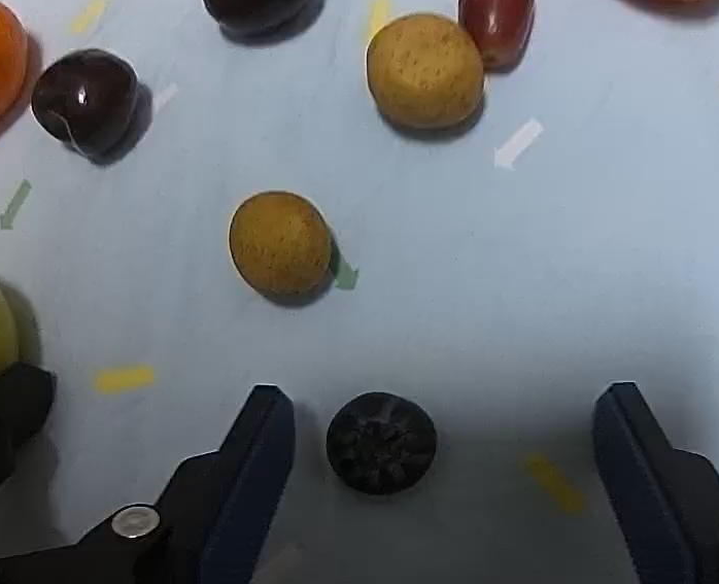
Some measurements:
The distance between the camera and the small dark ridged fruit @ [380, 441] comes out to 0.124 m.
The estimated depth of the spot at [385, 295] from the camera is 0.141 m.
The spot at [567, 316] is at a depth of 0.132 m.
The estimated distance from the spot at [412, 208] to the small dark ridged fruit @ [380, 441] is 0.053 m.
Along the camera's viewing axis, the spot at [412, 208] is 0.144 m out.
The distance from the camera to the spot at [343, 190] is 0.148 m.
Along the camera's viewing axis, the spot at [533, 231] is 0.137 m out.
